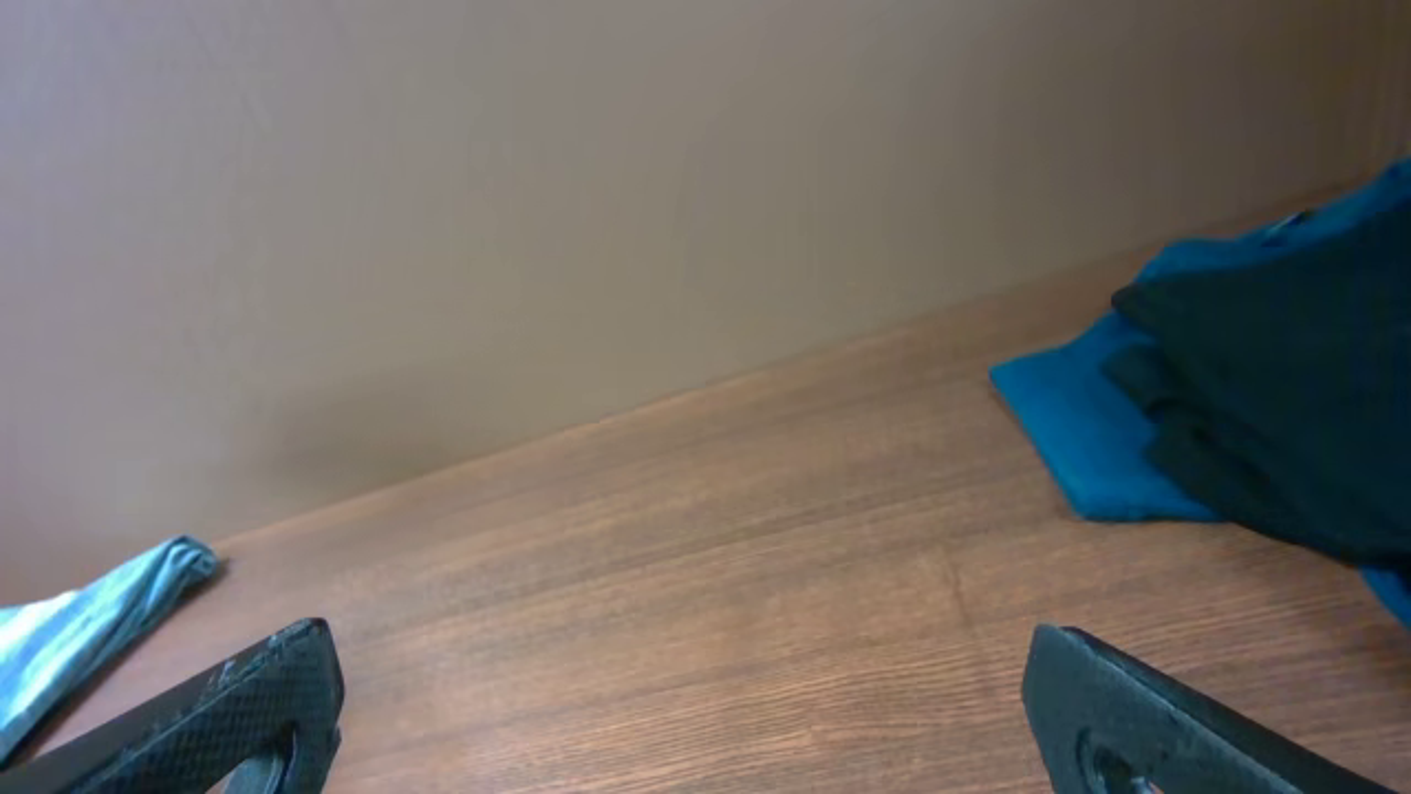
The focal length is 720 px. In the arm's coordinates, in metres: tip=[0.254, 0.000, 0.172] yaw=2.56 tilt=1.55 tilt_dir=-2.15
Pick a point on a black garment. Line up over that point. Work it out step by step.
Black garment: pixel (1266, 384)
Where the gripper would land: below the image
Gap right in the image ≈ 0.214 m
Gap up in the image ≈ 0.211 m
Image right, in the arm's axes = (cos(yaw), sin(yaw)) = (cos(2.56), sin(2.56)) = (-0.836, 0.549)
Image up, in the arm's axes = (-sin(yaw), cos(yaw)) = (-0.549, -0.836)
Move = gap right * image right + gap up * image up = 0.214 * (-0.836, 0.549) + 0.211 * (-0.549, -0.836) = (-0.295, -0.059) m
Target = tip + move = (0.254, 0.000) + (-0.295, -0.059) = (-0.041, -0.059) m
Distance to move = sqrt((-0.295)^2 + (-0.059)^2) = 0.301 m
Lined up before moving (within 0.02 m)? 0.301 >= 0.02, so no
